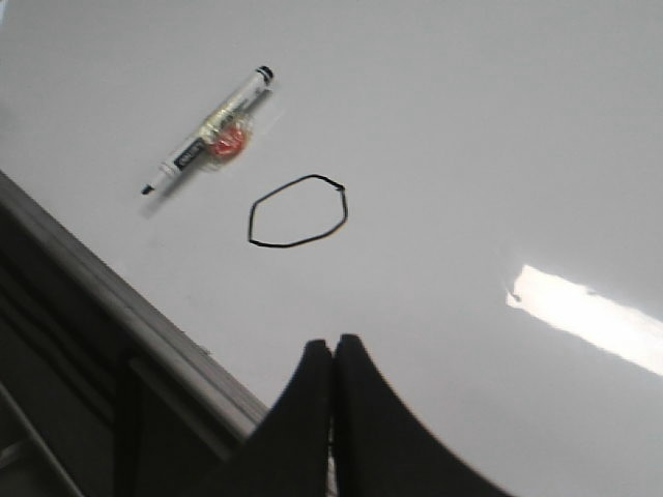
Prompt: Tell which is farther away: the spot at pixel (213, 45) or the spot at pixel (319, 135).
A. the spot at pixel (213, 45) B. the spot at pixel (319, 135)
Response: A

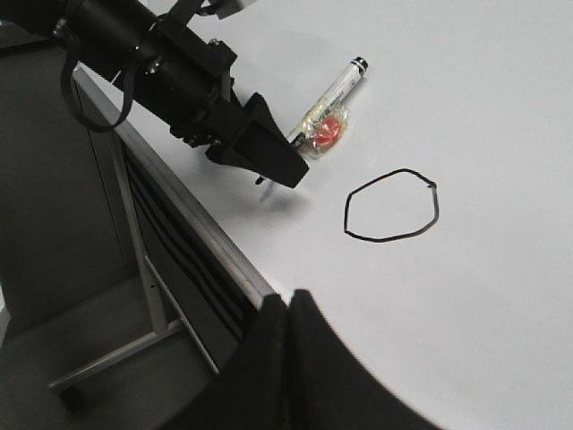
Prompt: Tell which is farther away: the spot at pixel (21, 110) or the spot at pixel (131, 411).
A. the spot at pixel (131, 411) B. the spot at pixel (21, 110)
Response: A

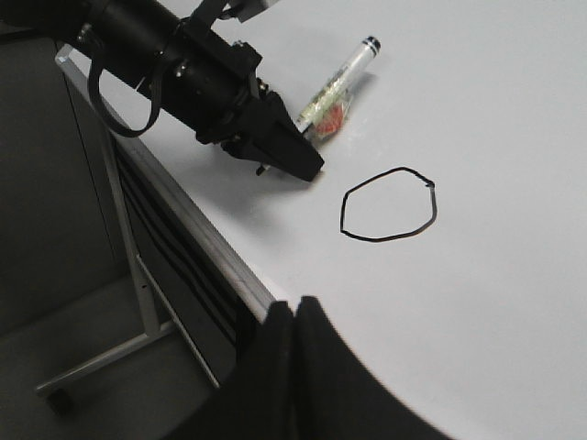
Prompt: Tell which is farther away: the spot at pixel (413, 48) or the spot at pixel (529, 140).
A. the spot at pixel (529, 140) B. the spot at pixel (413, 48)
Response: B

